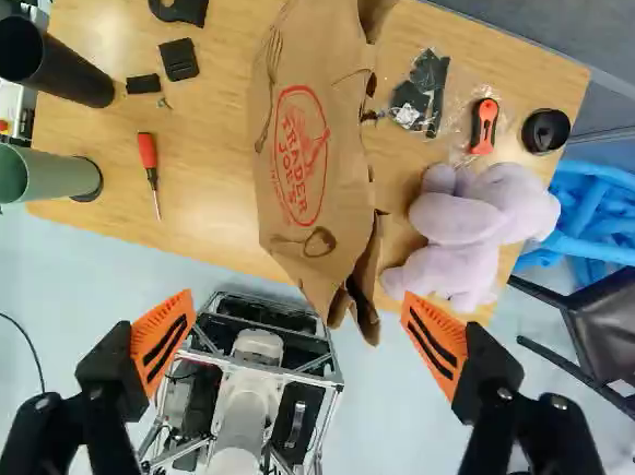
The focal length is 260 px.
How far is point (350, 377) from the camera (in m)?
1.450
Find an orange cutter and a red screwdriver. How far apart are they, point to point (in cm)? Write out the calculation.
Orange cutter: at (484, 125), depth ≈ 51.1 cm
Red screwdriver: at (147, 150), depth ≈ 50.1 cm
Offset in the image plane ≈ 66.3 cm
Depth offset = 51.1 - 50.1 = 1.0 cm
Straight-line distance = sqrt(offset in the image plane^2 + depth offset^2) = sqrt(66.3^2 + 1.0^2) = 66.3 cm
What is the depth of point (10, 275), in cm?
128.7
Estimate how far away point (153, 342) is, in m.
0.131
